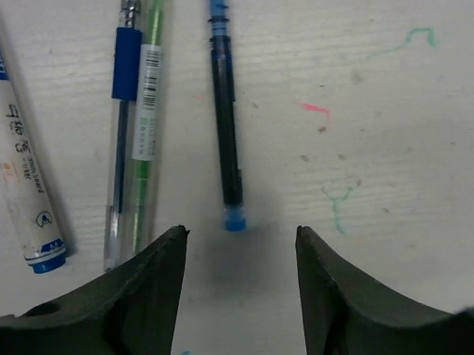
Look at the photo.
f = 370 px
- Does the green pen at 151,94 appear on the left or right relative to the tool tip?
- Going by the photo, left.
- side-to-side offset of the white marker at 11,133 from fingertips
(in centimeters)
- From here, 9.4 centimeters to the left.
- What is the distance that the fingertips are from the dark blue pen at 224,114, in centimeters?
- Approximately 5.2 centimeters.
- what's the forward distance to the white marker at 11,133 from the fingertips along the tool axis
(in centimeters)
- The white marker at 11,133: 2.9 centimeters.
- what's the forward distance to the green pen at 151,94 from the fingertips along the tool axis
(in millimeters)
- The green pen at 151,94 is 48 millimeters ahead.
